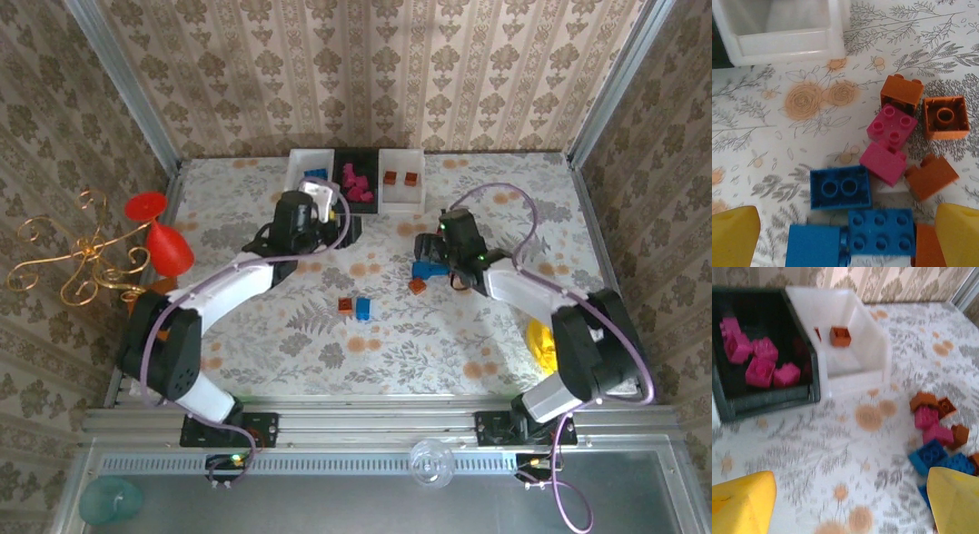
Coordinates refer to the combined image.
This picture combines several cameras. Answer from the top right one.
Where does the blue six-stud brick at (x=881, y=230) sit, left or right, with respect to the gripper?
Right.
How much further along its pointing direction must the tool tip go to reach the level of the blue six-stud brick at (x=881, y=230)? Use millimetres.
The blue six-stud brick at (x=881, y=230) is 42 mm ahead.
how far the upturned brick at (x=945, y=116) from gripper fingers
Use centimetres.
About 13 cm from the upturned brick at (x=945, y=116).
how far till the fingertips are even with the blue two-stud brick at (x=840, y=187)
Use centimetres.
7 cm more.
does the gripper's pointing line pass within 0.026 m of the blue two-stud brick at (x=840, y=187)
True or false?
false
